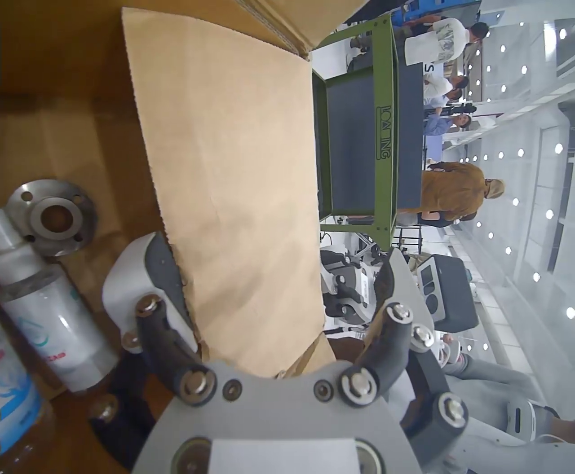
What's the straight distance from point [330, 125] over to the white bottle at pixel [60, 328] (cm)? Say it as you would aloud.
Answer:
One hundred twenty centimetres.
Check if point [140, 36] is closer to camera than the metal flange.
Answer:
Yes.
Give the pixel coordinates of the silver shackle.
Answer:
No silver shackle in view.
Report the depth value at point [368, 307]. [cm] Say it as you would aloud.
Answer:
Twenty-four centimetres.
